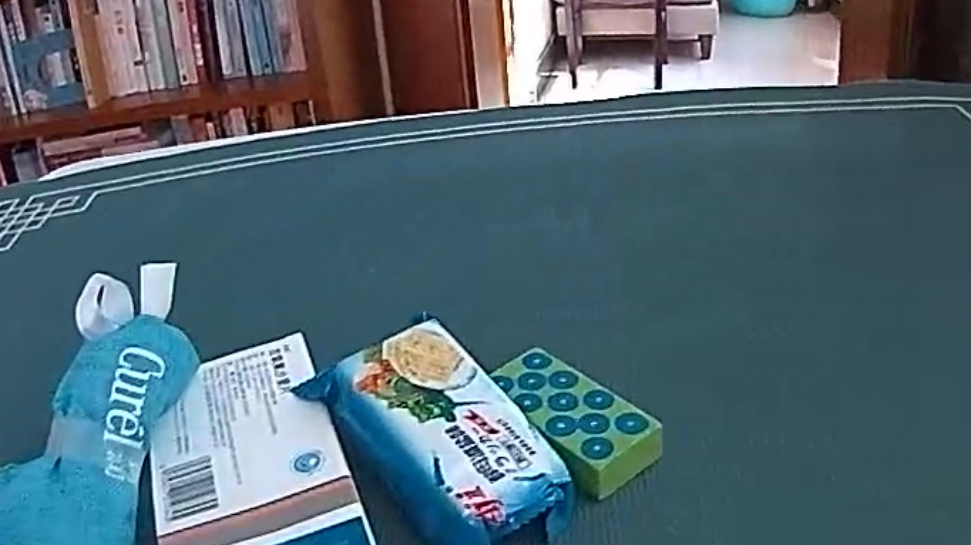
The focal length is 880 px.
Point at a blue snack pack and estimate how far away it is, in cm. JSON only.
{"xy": [454, 454], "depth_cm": 25.4}
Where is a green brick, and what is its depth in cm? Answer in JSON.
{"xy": [592, 419], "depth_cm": 28.1}
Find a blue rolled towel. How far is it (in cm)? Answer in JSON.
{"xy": [91, 461], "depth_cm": 23.2}
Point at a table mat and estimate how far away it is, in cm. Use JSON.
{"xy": [860, 376], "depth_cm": 31.4}
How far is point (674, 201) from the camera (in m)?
0.425
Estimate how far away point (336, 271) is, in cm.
38.9
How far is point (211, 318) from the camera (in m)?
0.366
